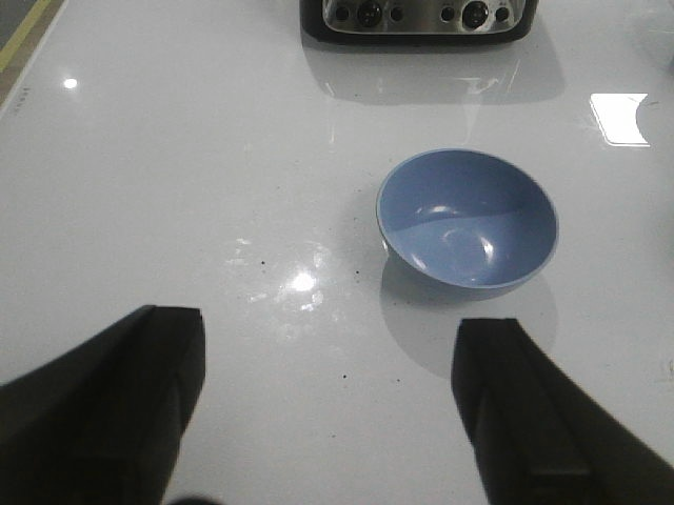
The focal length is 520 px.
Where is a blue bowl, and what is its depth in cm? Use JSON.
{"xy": [464, 218], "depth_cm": 45.0}
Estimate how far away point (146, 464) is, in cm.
7.6
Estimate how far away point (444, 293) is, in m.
0.377
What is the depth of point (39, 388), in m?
0.077
